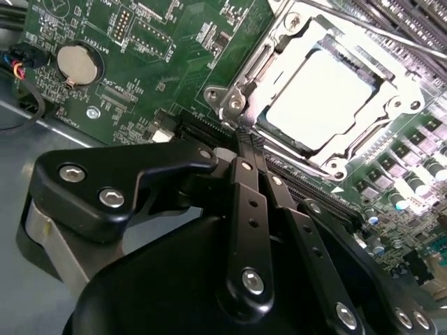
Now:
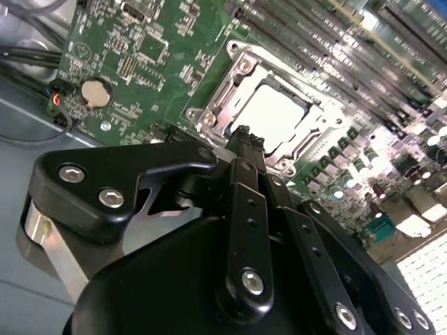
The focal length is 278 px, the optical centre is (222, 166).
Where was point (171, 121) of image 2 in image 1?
[183, 105]
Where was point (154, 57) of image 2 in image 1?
[160, 11]
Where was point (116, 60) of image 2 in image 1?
[107, 15]
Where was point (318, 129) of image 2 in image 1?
[387, 116]
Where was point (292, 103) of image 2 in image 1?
[355, 78]
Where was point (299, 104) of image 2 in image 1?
[364, 80]
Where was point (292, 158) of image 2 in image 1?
[345, 156]
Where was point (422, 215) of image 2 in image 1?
out of view
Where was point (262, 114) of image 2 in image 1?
[313, 95]
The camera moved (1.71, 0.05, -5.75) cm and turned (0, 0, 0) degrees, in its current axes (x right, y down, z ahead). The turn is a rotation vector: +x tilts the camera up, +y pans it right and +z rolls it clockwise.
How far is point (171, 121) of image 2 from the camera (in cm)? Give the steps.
In image 1: (183, 105)
Lens distortion: small
Corrected for the turn = (183, 105) rotated by (0, 0, 0) degrees = (183, 105)
Shift in y = 105 - 121 = -16 px
Pixels from centre = 105 - 166 = -61 px
Depth = (focal length · move down - pixels from centre · move ahead) / shift = (278 · 0.05 - (-61) · (-5.75)) / (-16) = (13.9 - 350.75) / (-16) = -336.85 / (-16) = 21.1 cm
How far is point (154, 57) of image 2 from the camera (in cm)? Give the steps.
In image 1: (160, 11)
Lens distortion: small
Corrected for the turn = (160, 11) rotated by (0, 0, 0) degrees = (160, 11)
Shift in y = 11 - 57 = -46 px
Pixels from centre = 11 - 166 = -155 px
Depth = (focal length · move down - pixels from centre · move ahead) / shift = (278 · 0.05 - (-155) · (-5.75)) / (-46) = (13.9 - 891.25) / (-46) = -877.35 / (-46) = 19.1 cm
